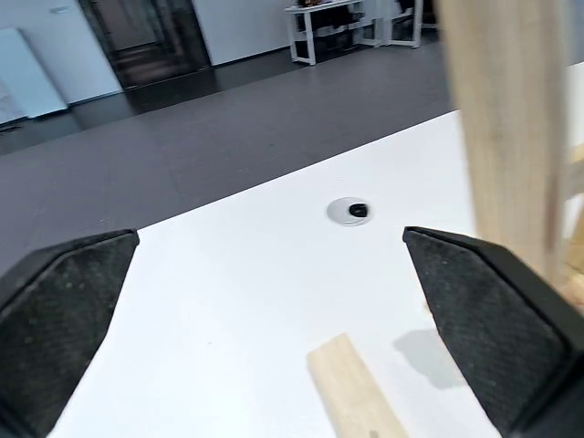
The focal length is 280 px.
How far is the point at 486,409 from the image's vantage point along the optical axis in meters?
0.06

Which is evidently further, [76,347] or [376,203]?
[376,203]

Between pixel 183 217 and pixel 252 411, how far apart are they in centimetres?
29.0

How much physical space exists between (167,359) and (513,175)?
0.907 feet

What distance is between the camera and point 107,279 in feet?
0.27

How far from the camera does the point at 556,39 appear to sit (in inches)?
3.17

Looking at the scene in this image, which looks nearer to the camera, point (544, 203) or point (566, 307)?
point (566, 307)

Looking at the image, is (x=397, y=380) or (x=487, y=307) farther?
(x=397, y=380)

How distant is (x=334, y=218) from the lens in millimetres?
358

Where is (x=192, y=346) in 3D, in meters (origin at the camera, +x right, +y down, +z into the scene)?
(-0.086, 0.108, 0.252)

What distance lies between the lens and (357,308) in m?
0.26

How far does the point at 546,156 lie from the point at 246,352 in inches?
9.20

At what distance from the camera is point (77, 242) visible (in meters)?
0.07

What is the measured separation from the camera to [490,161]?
0.12 m

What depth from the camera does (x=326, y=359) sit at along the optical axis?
223mm

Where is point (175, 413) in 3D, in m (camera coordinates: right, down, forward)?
(-0.085, 0.142, 0.211)
